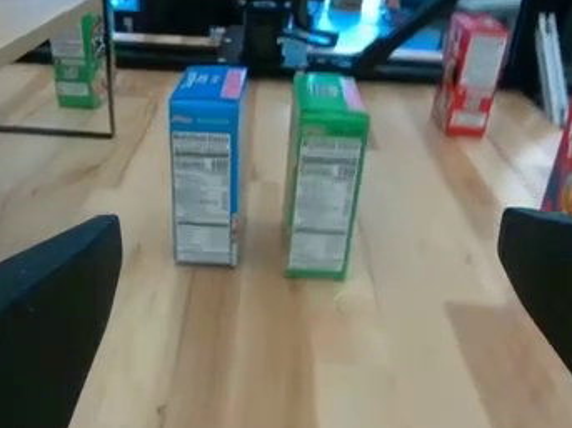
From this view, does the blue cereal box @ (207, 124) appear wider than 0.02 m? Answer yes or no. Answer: Yes.
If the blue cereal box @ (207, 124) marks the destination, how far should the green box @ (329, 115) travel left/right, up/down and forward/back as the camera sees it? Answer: 0.075 m to the left, 0.005 m down, 0.010 m forward.
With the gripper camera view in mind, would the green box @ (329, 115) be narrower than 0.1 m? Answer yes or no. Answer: Yes.
